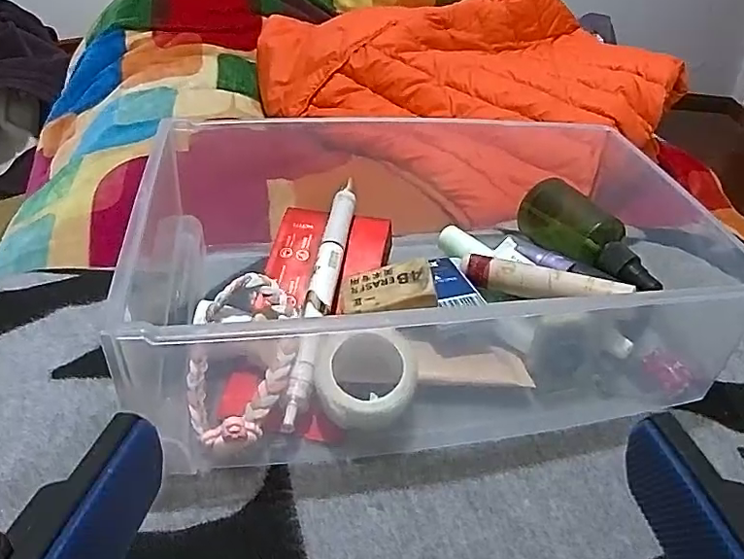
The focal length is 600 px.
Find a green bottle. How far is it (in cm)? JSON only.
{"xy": [565, 214], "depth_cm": 32.1}
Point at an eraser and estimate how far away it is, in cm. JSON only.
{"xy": [389, 288], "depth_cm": 25.4}
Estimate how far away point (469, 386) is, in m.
0.205
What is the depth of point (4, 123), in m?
0.776
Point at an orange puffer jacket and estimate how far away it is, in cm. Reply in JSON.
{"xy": [463, 53], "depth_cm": 65.8}
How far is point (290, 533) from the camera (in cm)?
18.8
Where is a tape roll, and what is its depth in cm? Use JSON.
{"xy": [366, 379], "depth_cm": 19.1}
